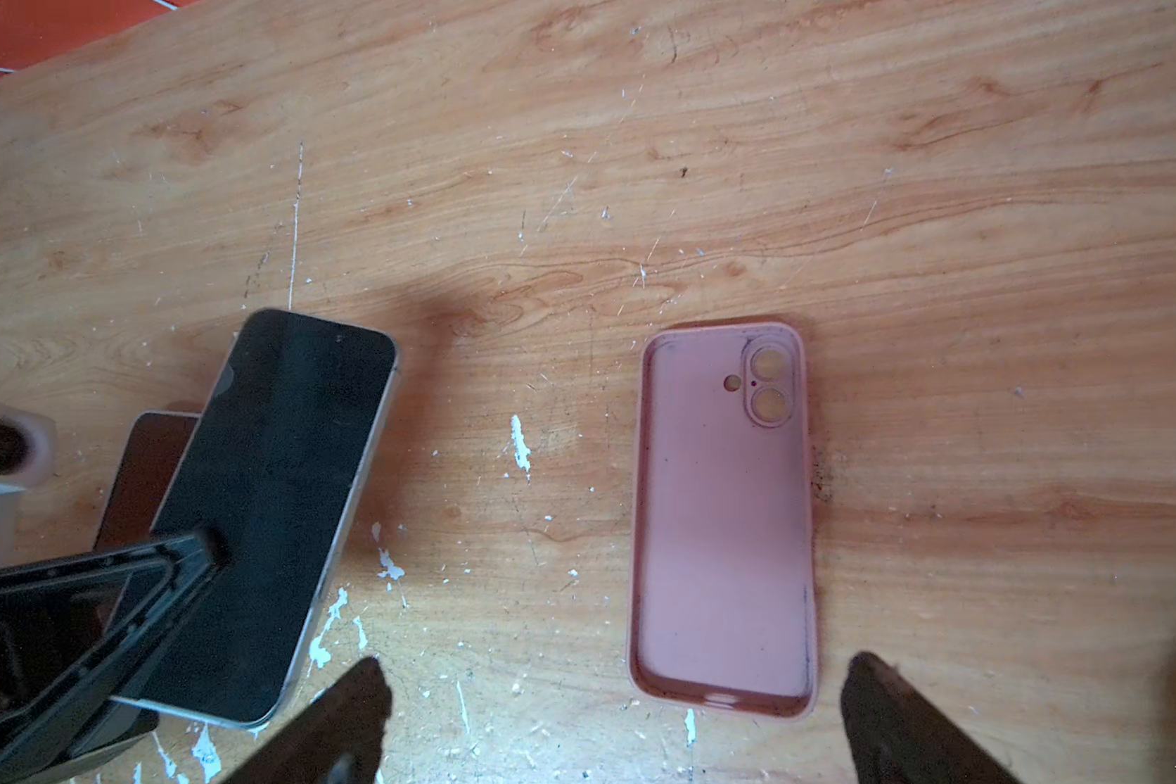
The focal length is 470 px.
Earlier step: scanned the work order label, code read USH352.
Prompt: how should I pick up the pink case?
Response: Grip gently by its long sides

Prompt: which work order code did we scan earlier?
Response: USH352

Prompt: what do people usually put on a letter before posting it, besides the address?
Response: A postage stamp

Prompt: Verify: width of the phone case at 721,526 > 0.11 metres? Return a boolean.
Response: False

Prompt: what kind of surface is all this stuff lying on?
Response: Scratched wood-grain surface with paint flecks

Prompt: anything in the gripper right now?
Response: No, it's empty

